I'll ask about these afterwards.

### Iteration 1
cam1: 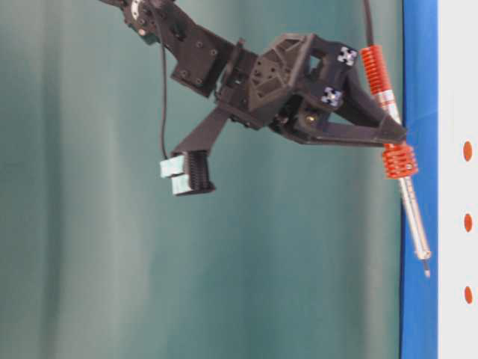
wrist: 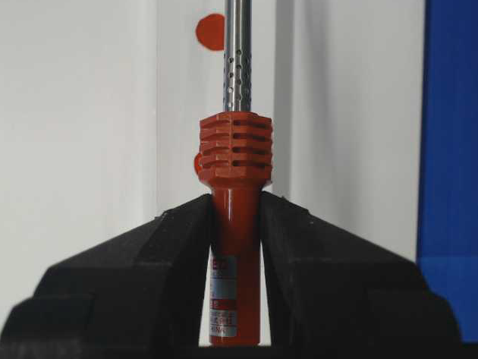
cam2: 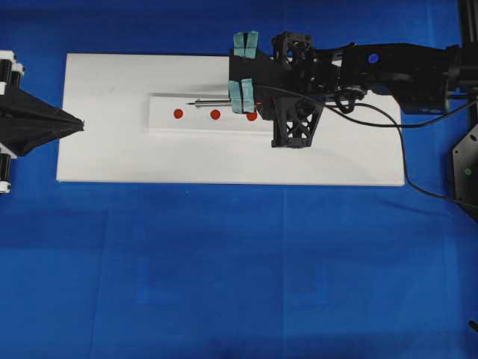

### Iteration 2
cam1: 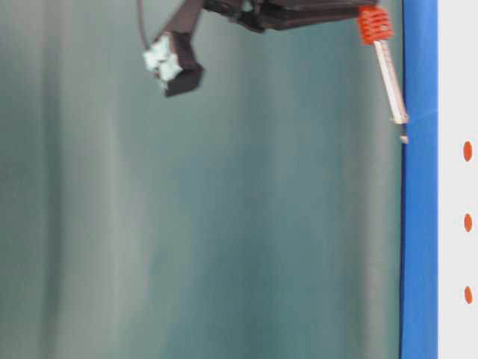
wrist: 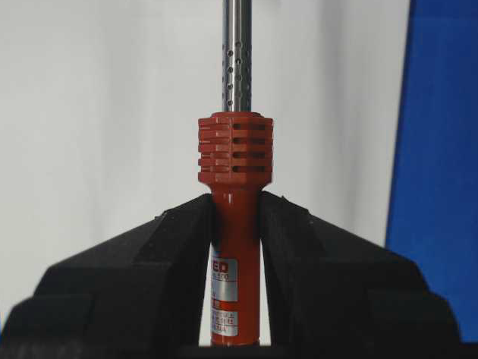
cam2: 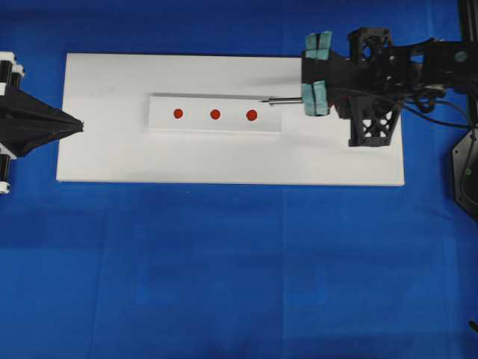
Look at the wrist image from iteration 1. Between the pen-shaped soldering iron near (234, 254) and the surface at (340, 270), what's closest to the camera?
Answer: the surface at (340, 270)
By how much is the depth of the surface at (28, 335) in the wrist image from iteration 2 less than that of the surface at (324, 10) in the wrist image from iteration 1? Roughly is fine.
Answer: 18cm
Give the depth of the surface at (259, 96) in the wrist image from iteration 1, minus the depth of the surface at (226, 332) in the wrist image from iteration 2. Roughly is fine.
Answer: 9cm
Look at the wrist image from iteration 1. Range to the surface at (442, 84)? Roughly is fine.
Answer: 26cm
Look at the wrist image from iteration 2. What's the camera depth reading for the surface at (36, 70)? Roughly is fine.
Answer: 24cm
